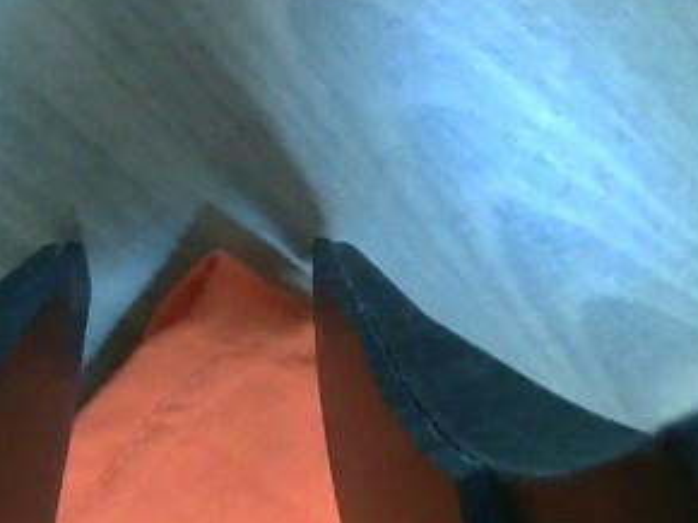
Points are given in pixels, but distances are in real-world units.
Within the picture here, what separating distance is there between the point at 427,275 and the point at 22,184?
0.223ft

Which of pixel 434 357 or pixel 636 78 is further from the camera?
pixel 636 78

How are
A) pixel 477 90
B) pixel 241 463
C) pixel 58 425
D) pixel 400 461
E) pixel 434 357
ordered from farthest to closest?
1. pixel 241 463
2. pixel 477 90
3. pixel 58 425
4. pixel 434 357
5. pixel 400 461

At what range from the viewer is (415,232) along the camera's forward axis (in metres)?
0.157

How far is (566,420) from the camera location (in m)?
0.082

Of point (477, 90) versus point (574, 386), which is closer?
point (477, 90)

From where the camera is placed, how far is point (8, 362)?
0.310 ft

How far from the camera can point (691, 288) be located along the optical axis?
17.4 cm

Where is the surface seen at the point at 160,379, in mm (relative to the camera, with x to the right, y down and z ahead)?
(-32, 20, 161)

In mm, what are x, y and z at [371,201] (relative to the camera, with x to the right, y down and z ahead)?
(3, -10, 153)

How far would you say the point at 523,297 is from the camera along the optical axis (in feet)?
0.551

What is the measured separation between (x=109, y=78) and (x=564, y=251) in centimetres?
8.2

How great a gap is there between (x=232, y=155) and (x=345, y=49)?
0.078 feet

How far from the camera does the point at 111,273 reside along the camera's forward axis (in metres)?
0.149

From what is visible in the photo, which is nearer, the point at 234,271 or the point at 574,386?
the point at 234,271

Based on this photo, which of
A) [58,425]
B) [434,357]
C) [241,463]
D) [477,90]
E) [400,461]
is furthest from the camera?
[241,463]

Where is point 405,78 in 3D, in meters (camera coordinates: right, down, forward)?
(0.009, -0.028, 0.144)

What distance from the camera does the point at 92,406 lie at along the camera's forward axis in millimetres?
161

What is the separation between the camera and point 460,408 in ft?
0.277

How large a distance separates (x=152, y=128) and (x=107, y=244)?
2.1 cm

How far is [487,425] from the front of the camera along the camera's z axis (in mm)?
80
